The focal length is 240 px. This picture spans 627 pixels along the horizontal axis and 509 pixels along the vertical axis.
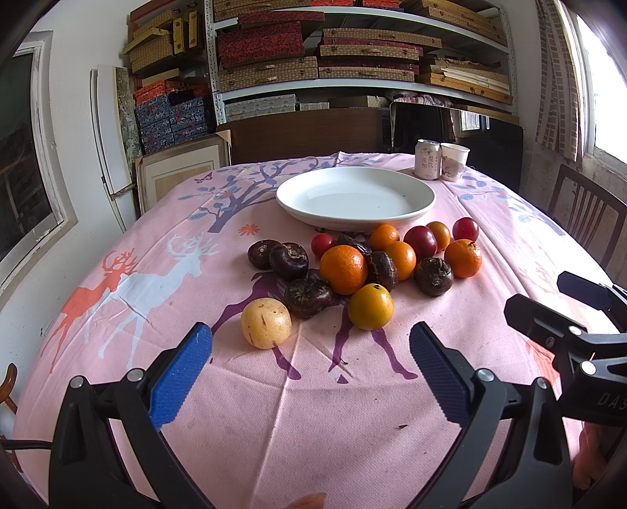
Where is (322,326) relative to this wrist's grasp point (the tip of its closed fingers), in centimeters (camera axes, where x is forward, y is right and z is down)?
(7.1, 1.1, 2.4)

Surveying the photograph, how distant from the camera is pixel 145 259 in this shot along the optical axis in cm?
29.9

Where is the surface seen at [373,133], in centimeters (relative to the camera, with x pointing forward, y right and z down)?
(114.0, 33.7, -66.5)

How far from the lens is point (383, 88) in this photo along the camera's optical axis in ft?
3.60

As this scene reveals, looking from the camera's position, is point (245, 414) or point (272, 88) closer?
point (245, 414)

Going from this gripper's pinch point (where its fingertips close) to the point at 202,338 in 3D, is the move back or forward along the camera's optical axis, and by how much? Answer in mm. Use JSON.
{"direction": "back", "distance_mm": 30}

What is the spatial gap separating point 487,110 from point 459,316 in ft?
5.07

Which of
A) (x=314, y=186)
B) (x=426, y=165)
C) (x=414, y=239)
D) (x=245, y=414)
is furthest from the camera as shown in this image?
(x=426, y=165)

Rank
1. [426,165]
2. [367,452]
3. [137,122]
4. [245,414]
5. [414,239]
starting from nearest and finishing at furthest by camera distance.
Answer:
[367,452], [245,414], [414,239], [426,165], [137,122]

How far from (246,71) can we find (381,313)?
1334 mm

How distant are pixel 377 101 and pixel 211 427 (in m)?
1.49

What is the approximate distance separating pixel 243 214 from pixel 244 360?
0.900 feet

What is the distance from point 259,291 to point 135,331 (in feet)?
0.48

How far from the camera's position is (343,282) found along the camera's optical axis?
0.21 metres

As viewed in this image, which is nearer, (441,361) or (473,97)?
(441,361)

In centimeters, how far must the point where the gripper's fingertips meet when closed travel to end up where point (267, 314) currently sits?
5.7

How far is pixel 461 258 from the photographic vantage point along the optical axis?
218 mm

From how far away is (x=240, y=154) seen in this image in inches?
47.28

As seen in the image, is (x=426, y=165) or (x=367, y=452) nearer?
(x=367, y=452)

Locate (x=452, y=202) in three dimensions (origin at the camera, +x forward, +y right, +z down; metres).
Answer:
(0.387, 0.266, -0.103)

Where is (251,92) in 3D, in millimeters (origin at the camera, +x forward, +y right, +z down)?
(1040, -314, -882)

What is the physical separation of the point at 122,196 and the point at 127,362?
143.4 cm

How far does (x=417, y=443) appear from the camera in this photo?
0.11m

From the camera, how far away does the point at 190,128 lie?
1.18 metres

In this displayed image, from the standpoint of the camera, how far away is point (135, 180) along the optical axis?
1196 millimetres

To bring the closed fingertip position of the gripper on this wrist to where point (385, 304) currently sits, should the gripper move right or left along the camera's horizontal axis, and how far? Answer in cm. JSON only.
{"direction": "right", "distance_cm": 5.8}

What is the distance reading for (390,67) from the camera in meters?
0.98
